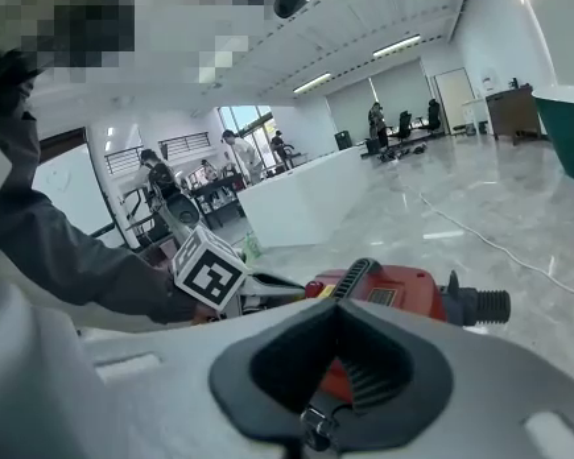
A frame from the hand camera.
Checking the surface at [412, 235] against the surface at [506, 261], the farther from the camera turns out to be the surface at [412, 235].
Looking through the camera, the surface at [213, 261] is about 24.0 centimetres away.
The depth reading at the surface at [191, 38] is 208.2 centimetres.
